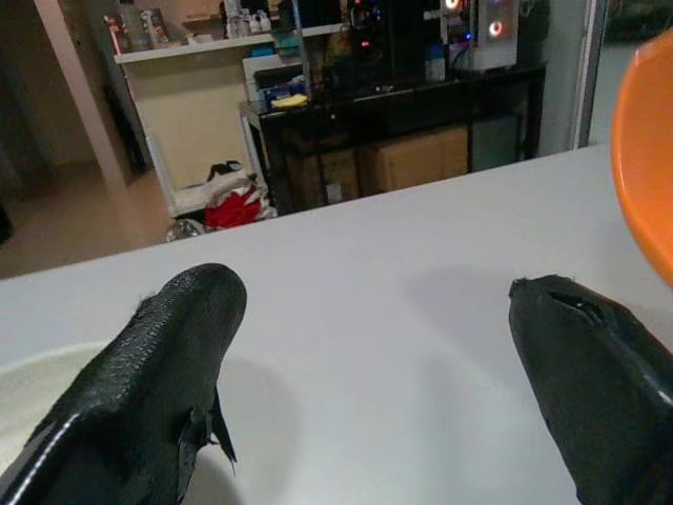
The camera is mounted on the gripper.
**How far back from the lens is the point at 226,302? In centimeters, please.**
9.1 centimeters

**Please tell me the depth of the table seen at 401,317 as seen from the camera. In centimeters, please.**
34.4 centimeters

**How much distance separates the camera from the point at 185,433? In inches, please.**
2.8 inches

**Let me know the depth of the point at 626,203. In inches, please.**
8.0 inches

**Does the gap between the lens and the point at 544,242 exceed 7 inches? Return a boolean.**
true

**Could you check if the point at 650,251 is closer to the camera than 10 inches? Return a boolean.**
true

